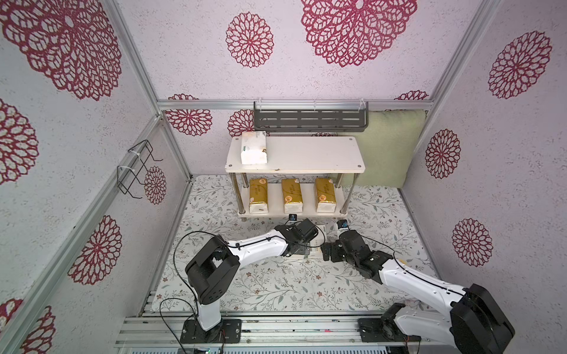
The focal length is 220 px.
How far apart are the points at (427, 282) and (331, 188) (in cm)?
57.6
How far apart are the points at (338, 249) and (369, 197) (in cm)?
48.1
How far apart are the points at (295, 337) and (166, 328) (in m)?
0.449
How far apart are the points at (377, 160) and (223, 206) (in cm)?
77.8
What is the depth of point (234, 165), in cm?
79.1
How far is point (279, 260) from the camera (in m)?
0.923
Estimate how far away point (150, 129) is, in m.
0.901
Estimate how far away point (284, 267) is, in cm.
90.5
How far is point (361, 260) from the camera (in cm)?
65.5
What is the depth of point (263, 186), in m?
1.007
